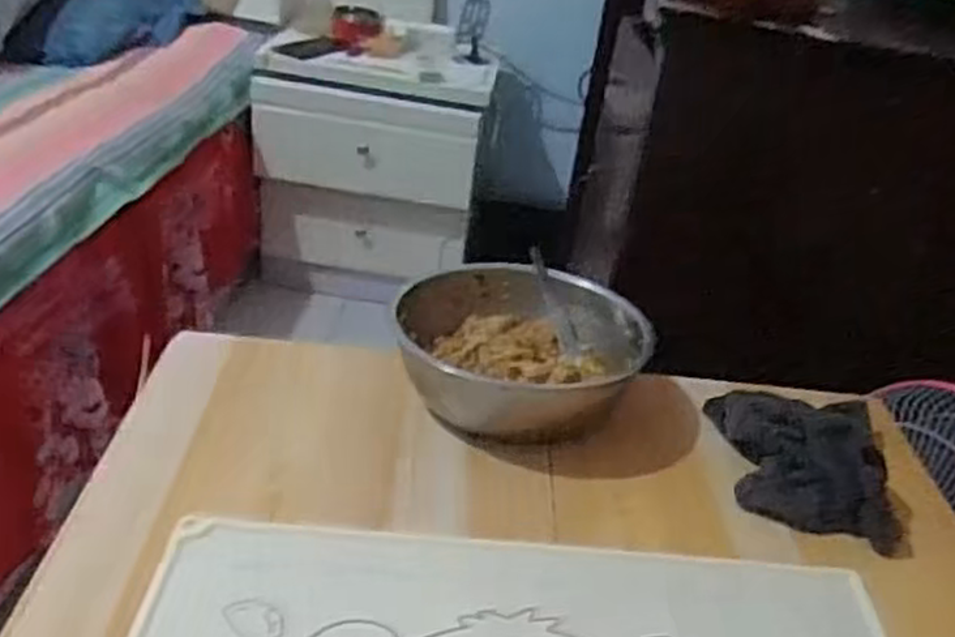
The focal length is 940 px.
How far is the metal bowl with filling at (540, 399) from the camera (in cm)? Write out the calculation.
Endpoints: (397, 346), (655, 346)
True size ≈ 23.4 cm
Size in pixels = 655 - 397 = 258 px
Distance from the camera = focal length × true size / size in pixels = 940 × 23.4 / 258 = 85.3 cm
